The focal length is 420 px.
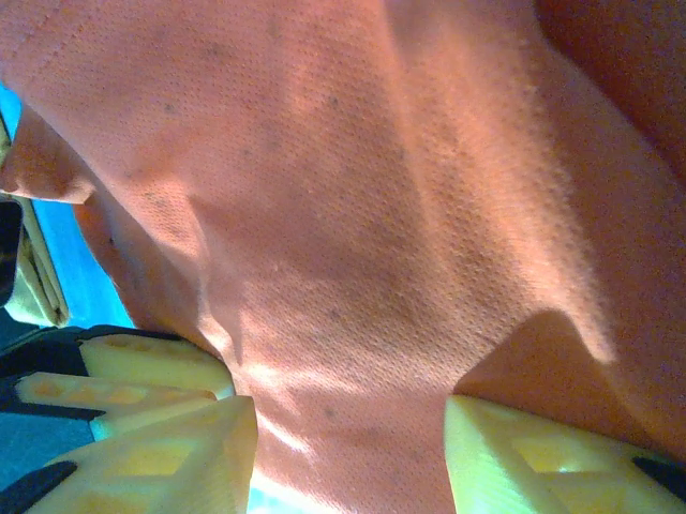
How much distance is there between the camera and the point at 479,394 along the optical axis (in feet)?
0.302

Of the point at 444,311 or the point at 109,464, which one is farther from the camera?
the point at 444,311

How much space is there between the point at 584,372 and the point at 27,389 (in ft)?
0.513

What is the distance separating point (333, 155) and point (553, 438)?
7.0 cm

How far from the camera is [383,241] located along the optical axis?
96 mm

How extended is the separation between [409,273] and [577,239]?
0.035m

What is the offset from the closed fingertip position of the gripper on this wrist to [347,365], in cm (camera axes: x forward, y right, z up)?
(2.0, -0.1, 0.6)

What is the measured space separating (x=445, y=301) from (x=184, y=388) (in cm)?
11.7

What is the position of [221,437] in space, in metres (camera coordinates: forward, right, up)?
(0.071, -0.021, -0.030)

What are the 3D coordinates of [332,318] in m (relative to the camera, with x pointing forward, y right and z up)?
(0.112, -0.003, -0.015)

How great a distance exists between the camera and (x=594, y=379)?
0.076 metres

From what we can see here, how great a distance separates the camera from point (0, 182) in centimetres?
16.5

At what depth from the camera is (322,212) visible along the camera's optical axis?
10.3cm

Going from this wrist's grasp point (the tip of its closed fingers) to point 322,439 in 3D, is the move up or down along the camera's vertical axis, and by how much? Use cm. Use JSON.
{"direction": "down", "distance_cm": 2.2}

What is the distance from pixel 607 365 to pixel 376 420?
6.1 centimetres

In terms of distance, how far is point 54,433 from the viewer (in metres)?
0.120

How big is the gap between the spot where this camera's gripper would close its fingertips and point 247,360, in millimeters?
49

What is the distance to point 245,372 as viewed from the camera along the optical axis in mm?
135

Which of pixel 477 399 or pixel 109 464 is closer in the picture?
pixel 109 464

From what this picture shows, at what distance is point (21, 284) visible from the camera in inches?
16.52

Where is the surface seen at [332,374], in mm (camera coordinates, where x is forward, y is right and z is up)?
(118, -3, -32)

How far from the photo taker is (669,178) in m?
0.061

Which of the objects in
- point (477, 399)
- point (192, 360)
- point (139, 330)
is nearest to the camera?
point (477, 399)

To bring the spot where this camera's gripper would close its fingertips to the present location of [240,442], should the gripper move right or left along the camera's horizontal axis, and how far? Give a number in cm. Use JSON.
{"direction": "left", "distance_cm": 2.1}

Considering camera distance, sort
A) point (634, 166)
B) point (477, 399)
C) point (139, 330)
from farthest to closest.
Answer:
point (139, 330), point (477, 399), point (634, 166)

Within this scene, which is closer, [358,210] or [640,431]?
[640,431]

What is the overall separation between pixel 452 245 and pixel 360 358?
1.67 inches
